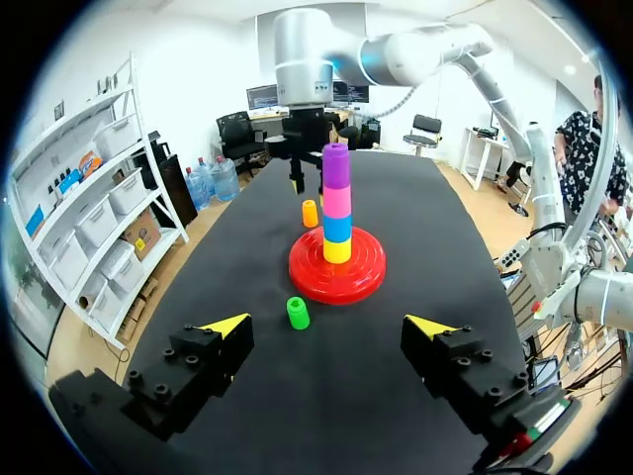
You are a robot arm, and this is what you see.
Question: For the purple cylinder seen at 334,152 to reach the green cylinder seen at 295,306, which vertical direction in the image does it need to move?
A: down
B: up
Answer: A

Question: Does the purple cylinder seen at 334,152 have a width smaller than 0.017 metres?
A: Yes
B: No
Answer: B

